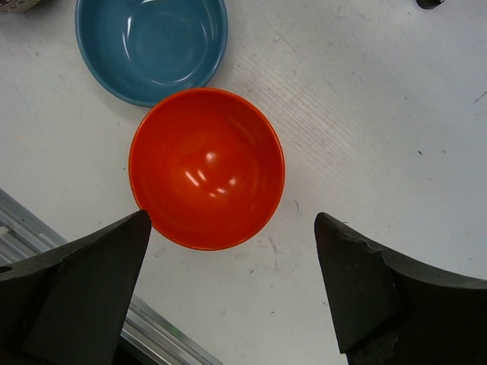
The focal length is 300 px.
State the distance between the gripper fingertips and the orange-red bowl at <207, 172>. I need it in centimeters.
10.8 centimeters
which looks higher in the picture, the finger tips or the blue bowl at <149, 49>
The blue bowl at <149, 49>
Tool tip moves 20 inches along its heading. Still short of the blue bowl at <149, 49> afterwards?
No
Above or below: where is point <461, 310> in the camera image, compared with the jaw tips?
Below
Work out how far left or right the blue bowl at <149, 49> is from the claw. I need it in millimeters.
Left by 78 millimeters
